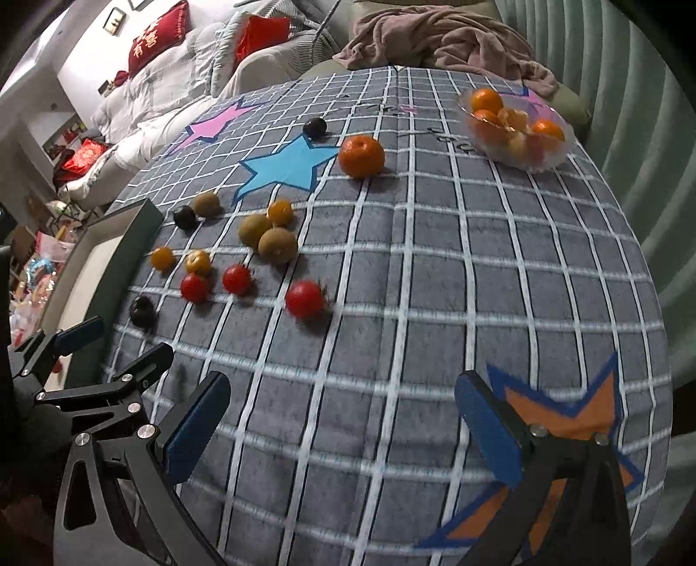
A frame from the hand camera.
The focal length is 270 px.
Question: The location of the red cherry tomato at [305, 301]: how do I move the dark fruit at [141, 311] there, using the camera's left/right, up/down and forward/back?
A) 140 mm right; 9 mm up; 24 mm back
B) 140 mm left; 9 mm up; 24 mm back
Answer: A

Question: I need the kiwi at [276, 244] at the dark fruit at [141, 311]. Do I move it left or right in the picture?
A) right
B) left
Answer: B

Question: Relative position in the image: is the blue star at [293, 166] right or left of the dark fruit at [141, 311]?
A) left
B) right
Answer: B

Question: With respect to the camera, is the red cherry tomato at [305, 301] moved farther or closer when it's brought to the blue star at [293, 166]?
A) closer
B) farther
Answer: B

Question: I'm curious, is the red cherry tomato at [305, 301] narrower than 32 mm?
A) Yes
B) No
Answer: A

